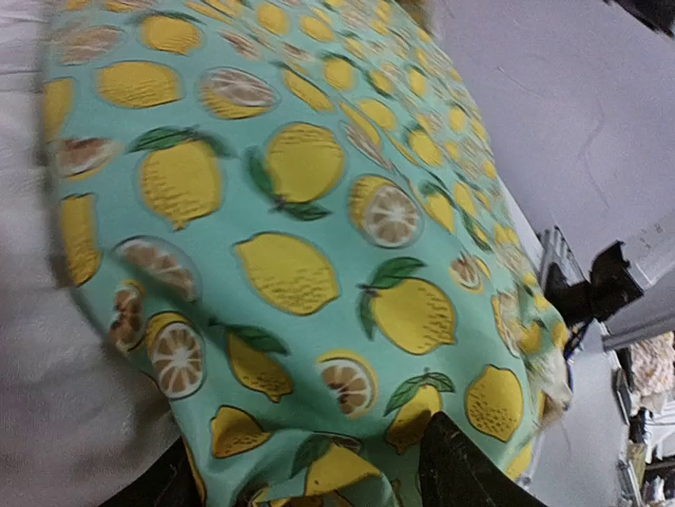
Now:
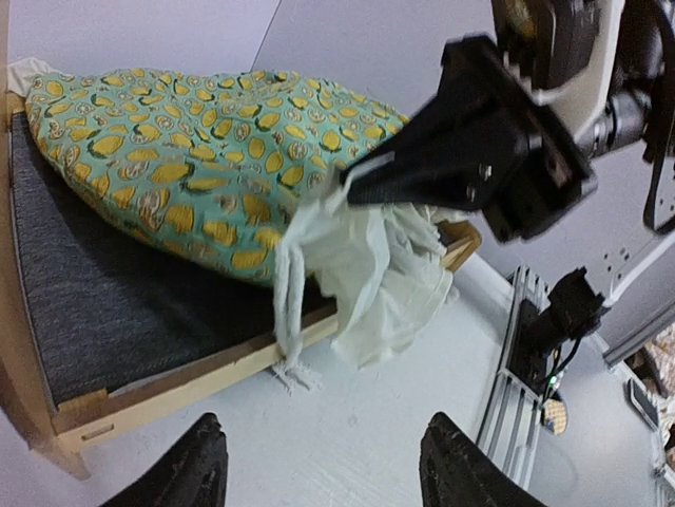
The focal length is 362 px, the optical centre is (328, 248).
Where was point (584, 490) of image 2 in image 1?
[571, 470]
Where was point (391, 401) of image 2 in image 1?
hidden
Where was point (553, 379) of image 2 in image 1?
[569, 353]
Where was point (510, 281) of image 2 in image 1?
[540, 238]
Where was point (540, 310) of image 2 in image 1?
[568, 278]
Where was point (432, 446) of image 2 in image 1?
on the gripper
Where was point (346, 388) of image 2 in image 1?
hidden
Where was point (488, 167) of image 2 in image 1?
out of view
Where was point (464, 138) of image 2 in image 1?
moved
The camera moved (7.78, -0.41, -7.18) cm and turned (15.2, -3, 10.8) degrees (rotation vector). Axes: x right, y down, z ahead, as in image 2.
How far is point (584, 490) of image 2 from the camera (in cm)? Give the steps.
Same point in image 1: (571, 470)
Lens distortion: too large to triangulate
Depth: about 34.1 cm
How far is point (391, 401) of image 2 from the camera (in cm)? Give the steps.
Same point in image 1: hidden, so can't triangulate
Depth: about 35.0 cm
